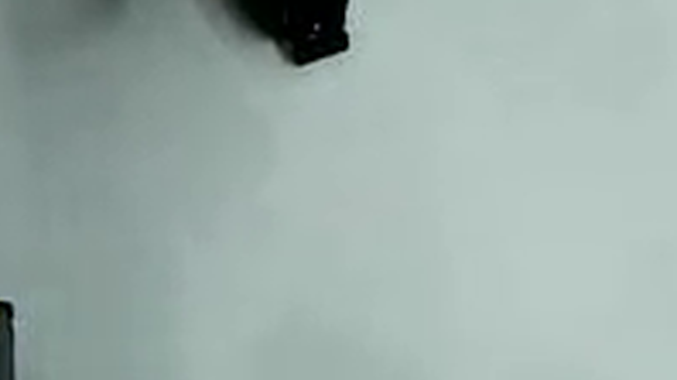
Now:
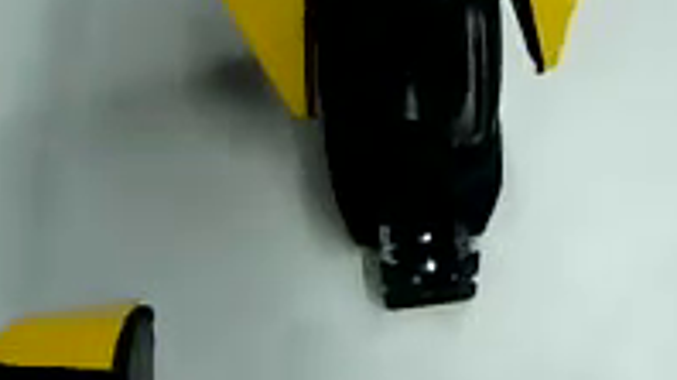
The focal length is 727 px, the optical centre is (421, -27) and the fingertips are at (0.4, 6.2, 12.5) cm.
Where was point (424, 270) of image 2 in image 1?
[314, 30]
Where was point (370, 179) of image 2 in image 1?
out of view
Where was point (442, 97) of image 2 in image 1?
out of view
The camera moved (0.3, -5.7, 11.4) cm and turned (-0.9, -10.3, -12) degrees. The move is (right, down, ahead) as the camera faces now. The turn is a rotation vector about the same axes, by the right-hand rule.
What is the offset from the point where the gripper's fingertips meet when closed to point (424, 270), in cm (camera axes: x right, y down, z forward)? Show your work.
In image 1: (314, 30)
Lens distortion: noticeable, but triangulation still works here
With the camera's turn undone = (314, 30) rotated by (0.9, 10.3, 12) degrees = (436, 8)
Parallax in y = 8 − 270 = -262 px
Pixels from centre = 8 − (-27) = 35 px
Depth = (focal length × move down − pixels from centre × move ahead) / parallax = (727 × (-5.7) − 35 × 11.4) / (-262) = (-4143.9 − 399) / (-262) = -4542.9 / (-262) = 17.3 cm
Right of the camera ≈ 0.1 cm
Down from the camera ≈ 7.5 cm
Offset = (right, down, depth) − fingertips = (0.1, 7.5, 17.3) − (0.4, 6.2, 12.5) = (-0.3, 1.3, 4.8) cm
If I closed now, would that point be between the fingertips? no
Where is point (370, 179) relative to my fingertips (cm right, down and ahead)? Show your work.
In image 1: out of view, so can't triangulate
Estimated depth ≈ 17.0 cm
Right of the camera ≈ -1.2 cm
Down from the camera ≈ 5.0 cm
Offset = (right, down, depth) − fingertips = (-1.2, 5.0, 17.0) − (0.4, 6.2, 12.5) = (-1.6, -1.2, 4.5) cm
If I closed now, would that point be between the fingertips? no
